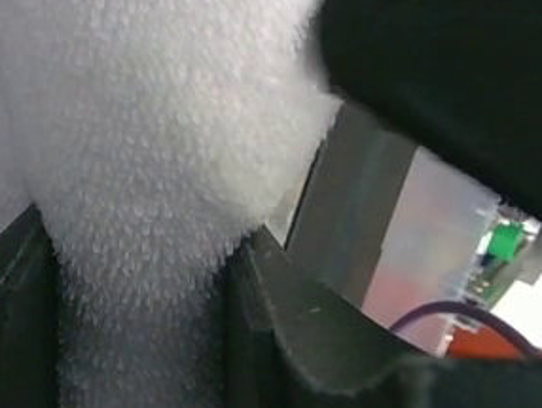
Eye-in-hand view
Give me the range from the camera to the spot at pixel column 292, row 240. about 311 millimetres
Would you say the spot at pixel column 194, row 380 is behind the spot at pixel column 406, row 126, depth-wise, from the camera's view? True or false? true
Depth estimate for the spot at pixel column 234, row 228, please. about 116 millimetres
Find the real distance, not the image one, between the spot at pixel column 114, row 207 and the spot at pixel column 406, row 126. about 42 millimetres
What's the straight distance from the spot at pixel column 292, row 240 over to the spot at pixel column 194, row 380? about 196 millimetres
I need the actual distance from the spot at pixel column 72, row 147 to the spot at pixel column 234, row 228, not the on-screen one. about 29 millimetres
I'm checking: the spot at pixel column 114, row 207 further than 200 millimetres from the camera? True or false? false
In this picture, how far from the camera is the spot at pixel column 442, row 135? about 93 millimetres
